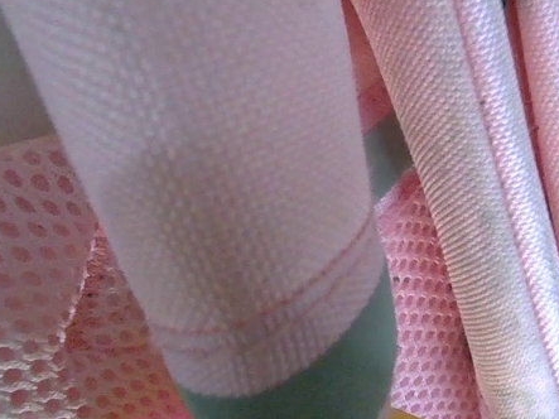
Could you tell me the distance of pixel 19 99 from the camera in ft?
0.29

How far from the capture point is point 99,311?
0.09 m

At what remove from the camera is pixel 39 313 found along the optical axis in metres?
0.08

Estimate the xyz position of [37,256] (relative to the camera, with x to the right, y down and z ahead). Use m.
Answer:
(-0.040, 0.008, 0.085)

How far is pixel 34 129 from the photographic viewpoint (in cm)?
8.9

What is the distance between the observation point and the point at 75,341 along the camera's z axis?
0.294 ft

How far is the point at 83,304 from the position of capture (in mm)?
89

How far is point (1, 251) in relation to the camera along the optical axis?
0.08 metres

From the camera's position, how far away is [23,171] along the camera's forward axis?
85 millimetres
